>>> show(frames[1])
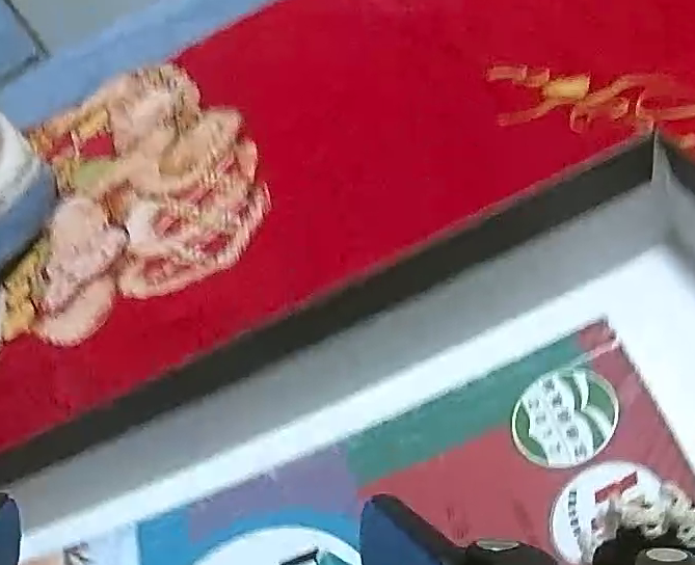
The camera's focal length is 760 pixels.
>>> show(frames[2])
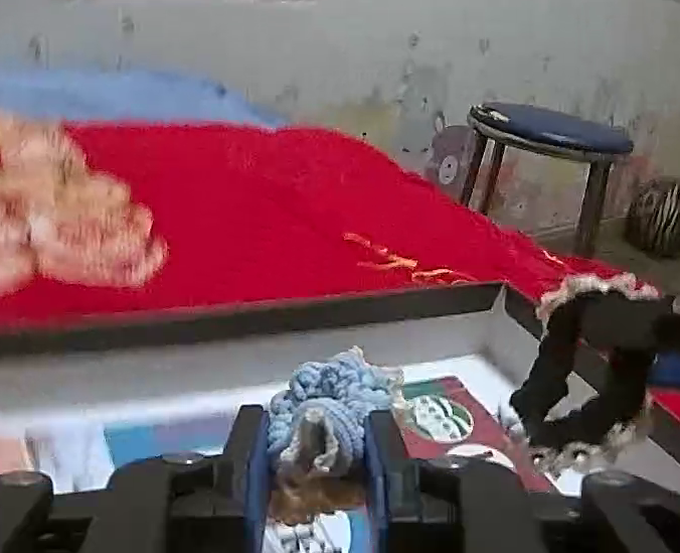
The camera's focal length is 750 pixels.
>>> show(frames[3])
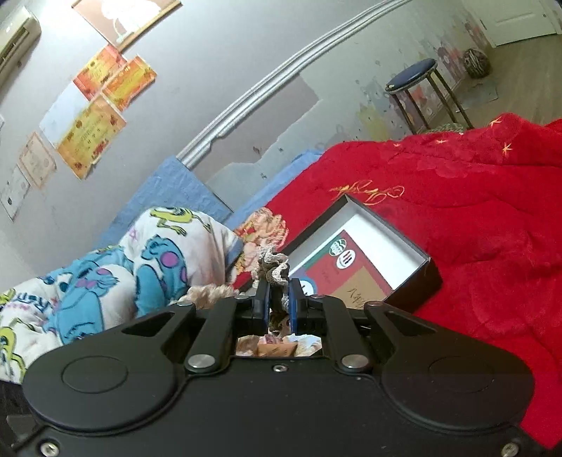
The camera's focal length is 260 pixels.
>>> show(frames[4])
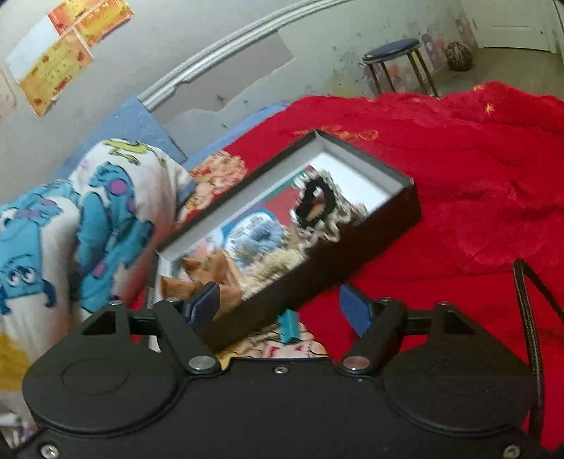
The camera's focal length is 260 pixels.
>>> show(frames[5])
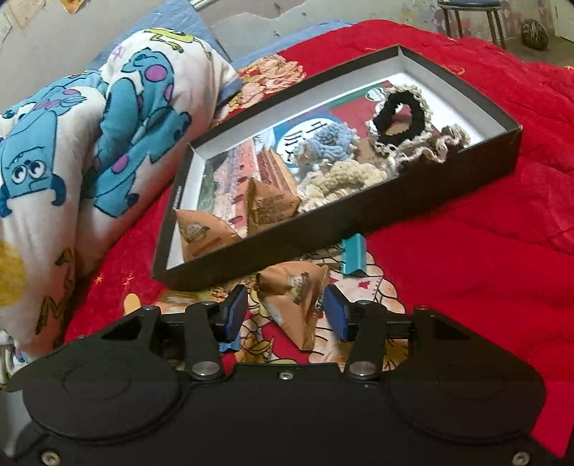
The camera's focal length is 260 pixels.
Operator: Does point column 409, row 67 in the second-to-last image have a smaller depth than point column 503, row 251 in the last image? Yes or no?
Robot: No
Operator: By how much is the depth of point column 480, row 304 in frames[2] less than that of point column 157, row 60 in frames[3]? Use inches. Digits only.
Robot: 26.1
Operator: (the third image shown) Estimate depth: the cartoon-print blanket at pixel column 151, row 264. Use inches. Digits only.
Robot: 18.5
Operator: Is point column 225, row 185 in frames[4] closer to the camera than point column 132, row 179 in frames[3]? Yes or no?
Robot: Yes
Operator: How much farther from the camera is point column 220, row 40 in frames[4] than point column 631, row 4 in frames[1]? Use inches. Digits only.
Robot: 24.5
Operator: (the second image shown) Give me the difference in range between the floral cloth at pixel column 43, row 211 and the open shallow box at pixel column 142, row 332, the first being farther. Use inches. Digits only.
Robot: 6.6
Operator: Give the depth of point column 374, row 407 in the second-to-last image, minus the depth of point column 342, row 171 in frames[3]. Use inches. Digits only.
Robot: -22.0
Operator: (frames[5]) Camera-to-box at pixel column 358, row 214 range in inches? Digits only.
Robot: 6.8
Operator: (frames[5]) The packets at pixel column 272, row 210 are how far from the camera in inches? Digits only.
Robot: 8.1
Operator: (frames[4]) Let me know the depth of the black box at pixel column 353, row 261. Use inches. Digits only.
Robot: 8.4
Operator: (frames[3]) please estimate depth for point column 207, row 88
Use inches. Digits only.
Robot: 44.2
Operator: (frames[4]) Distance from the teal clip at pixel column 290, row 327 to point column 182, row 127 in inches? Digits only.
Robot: 44.1
